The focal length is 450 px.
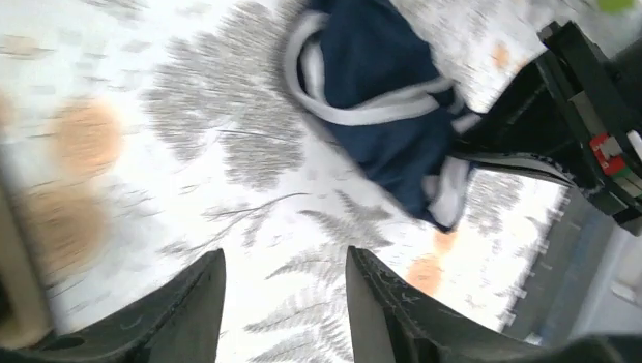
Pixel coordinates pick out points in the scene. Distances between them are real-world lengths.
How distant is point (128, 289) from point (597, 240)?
0.463 m

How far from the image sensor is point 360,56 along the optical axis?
256mm

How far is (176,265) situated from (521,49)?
0.314 m

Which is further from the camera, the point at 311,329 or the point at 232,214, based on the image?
the point at 311,329

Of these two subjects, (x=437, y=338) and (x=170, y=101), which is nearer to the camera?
(x=437, y=338)

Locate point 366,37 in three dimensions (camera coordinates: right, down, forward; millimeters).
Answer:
(25, -81, 258)

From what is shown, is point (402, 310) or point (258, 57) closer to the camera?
point (402, 310)

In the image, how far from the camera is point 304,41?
246 mm

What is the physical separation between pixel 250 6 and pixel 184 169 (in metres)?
0.089

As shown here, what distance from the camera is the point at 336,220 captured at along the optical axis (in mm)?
271

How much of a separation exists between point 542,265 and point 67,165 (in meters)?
0.396

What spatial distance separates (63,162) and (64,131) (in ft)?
0.043

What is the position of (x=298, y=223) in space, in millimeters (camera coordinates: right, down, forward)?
(-13, 25, 255)

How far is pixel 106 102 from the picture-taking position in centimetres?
19.1

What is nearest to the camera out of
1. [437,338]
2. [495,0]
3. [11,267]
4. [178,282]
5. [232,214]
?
[437,338]

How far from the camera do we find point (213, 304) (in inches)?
4.61

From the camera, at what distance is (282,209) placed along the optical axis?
24.8 cm

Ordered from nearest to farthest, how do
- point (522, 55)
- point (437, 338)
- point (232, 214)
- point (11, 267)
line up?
point (437, 338) < point (11, 267) < point (232, 214) < point (522, 55)

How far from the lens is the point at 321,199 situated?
26.3 cm

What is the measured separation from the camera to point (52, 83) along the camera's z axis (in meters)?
0.178

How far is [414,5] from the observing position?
295mm

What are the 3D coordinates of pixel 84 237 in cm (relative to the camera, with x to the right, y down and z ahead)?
(-10.4, 2.5, 18.9)

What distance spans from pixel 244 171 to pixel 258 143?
0.017m
